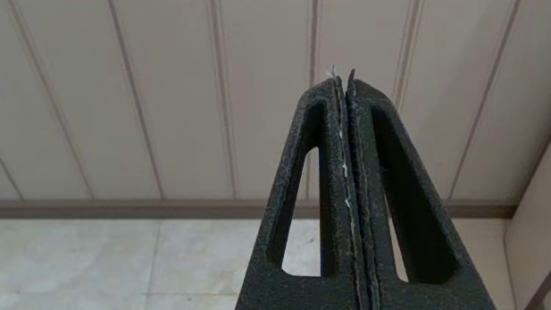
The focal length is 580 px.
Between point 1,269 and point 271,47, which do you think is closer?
point 271,47

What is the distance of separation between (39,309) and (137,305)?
0.146 m

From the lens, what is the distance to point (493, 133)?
0.838 meters

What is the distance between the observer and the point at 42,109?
2.659 ft

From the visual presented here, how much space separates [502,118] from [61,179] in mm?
673

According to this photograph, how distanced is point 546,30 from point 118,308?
28.01 inches

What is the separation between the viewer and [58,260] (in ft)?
3.108

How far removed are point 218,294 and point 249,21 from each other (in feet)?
1.426

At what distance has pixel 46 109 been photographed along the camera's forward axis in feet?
2.659

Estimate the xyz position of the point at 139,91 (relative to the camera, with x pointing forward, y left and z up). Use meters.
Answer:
(0.786, 0.181, 0.086)

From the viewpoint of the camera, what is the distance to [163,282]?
36.29 inches

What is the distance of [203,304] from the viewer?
2.961 ft

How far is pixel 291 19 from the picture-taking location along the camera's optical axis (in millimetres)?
690

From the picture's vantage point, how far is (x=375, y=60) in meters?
0.737

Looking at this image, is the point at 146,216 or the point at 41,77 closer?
the point at 41,77

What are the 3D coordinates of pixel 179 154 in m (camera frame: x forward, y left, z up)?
(0.887, 0.144, 0.002)

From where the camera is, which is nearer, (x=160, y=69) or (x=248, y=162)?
(x=160, y=69)

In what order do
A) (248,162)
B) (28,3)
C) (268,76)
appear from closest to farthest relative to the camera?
(28,3) < (268,76) < (248,162)

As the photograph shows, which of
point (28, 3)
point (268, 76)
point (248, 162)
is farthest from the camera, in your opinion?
point (248, 162)

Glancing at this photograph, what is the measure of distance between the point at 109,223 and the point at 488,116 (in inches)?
24.45

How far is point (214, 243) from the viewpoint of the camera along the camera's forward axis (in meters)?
0.964

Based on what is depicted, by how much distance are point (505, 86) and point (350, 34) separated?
0.230 metres

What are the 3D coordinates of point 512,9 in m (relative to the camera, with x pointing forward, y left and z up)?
(0.669, -0.278, 0.171)
